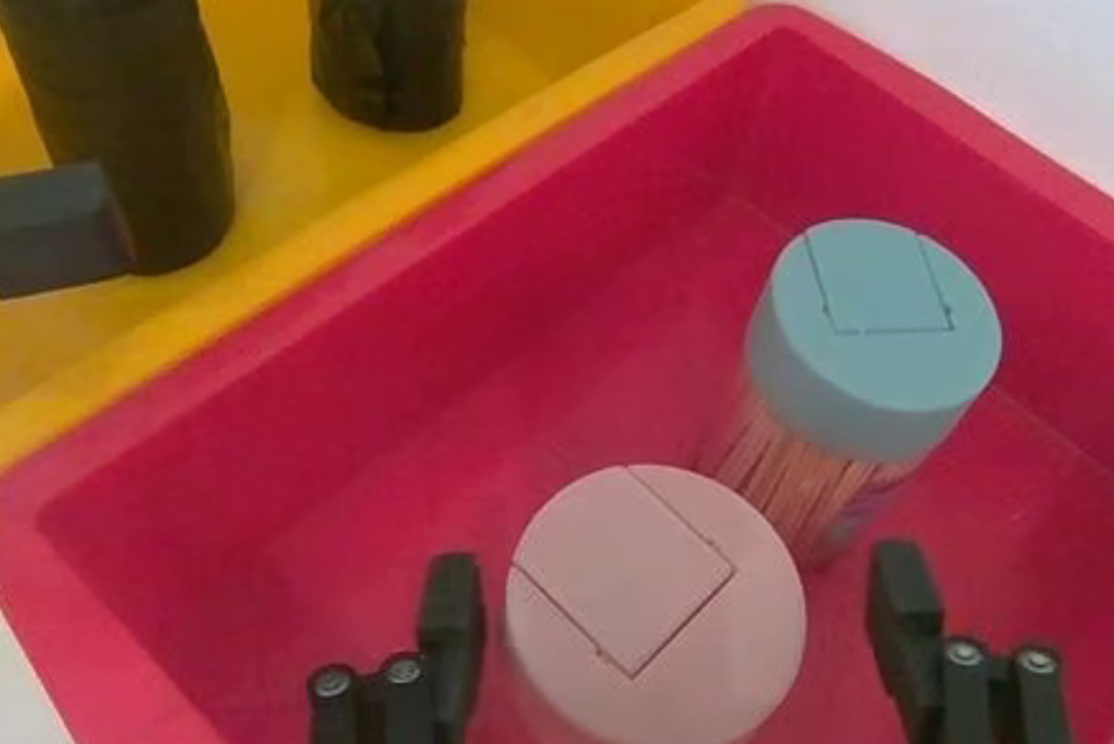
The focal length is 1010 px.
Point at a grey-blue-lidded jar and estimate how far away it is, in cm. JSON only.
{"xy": [867, 346], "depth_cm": 19.6}
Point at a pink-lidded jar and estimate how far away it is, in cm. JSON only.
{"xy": [657, 604], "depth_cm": 15.8}
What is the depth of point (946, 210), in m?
0.265
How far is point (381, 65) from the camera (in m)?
0.289
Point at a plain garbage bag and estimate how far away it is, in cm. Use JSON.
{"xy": [90, 1], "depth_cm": 20.3}
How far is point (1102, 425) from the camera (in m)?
0.271
